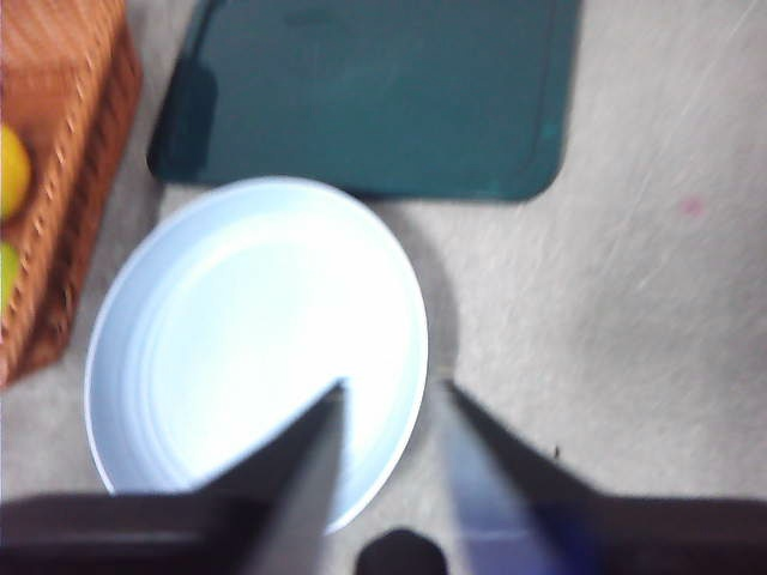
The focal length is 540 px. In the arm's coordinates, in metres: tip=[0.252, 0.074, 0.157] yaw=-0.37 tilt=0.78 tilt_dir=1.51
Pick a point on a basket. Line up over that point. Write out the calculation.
Basket: pixel (86, 180)
Where the gripper would land: (483, 455)
Gap right in the image ~ -0.229 m
Gap up in the image ~ 0.161 m
Image right, in the arm's axes = (cos(yaw), sin(yaw)) = (cos(-0.37), sin(-0.37)) = (0.932, -0.362)
Image up, in the arm's axes = (-sin(yaw), cos(yaw)) = (0.362, 0.932)
Move = gap right * image right + gap up * image up = -0.229 * (0.932, -0.362) + 0.161 * (0.362, 0.932) = (-0.155, 0.233) m
Target = tip + move = (0.252, 0.074) + (-0.155, 0.233) = (0.097, 0.307) m
Distance to move = sqrt((-0.155)**2 + 0.233**2) = 0.280 m
Lined up already (within 0.02 m)? 0.280 >= 0.02, so no
